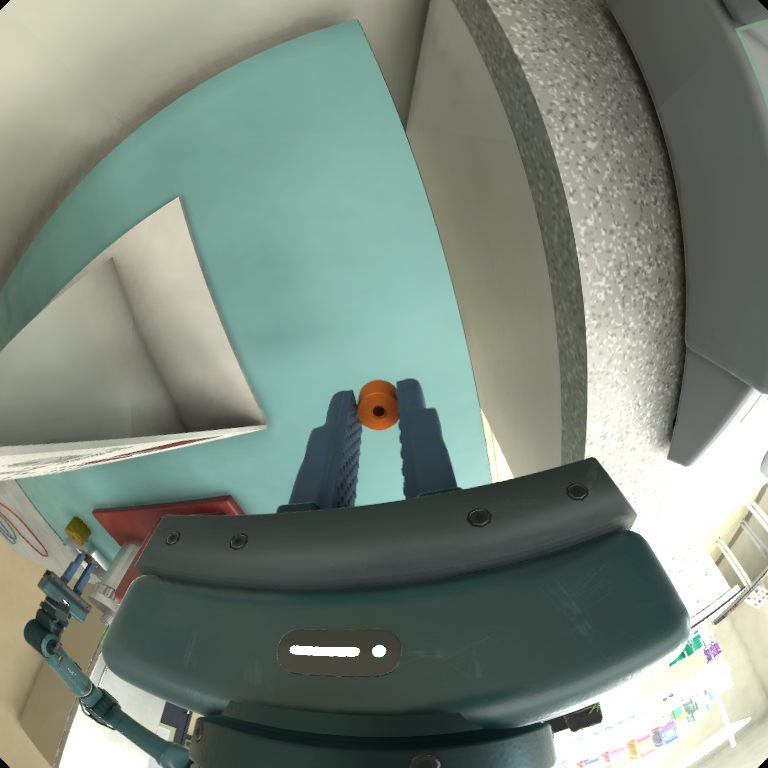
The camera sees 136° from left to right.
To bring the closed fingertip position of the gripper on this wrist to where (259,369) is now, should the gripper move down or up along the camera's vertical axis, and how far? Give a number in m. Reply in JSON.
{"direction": "up", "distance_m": 0.020}

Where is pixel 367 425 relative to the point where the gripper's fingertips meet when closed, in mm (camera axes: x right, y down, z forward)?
(-5, 10, -4)

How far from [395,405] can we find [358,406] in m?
0.017

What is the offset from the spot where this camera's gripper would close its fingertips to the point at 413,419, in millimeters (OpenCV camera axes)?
(13, 3, -39)

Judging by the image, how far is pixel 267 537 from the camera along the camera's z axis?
60mm

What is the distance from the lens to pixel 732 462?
0.678 feet

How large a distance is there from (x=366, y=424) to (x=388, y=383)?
0.86 inches

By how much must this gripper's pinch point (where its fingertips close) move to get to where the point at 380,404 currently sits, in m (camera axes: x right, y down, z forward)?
(0.001, 0.000, -0.009)

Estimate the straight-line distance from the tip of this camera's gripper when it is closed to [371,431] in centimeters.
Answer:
10.5

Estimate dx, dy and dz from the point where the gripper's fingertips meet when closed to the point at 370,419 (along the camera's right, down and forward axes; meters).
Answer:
(-0.004, 0.007, -0.006)

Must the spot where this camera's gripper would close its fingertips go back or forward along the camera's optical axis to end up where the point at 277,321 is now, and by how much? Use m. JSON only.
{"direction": "forward", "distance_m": 0.063}

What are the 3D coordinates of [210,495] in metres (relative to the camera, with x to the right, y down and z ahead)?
(-0.183, 0.118, 0.293)

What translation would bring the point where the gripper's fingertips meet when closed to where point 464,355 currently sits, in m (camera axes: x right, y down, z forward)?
(0.060, -0.029, 0.072)

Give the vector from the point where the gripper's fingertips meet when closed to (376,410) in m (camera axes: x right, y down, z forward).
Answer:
(-0.001, 0.003, -0.001)

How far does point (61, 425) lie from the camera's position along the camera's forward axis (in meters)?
0.126

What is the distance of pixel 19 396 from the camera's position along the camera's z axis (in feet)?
0.321

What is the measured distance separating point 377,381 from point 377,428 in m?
0.022

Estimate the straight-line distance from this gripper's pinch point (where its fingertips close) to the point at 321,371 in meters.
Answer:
0.091

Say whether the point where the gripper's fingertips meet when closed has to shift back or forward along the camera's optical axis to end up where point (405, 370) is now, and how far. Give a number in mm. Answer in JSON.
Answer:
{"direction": "forward", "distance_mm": 78}

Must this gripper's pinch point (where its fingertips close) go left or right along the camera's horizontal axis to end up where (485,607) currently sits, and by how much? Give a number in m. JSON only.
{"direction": "right", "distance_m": 0.017}
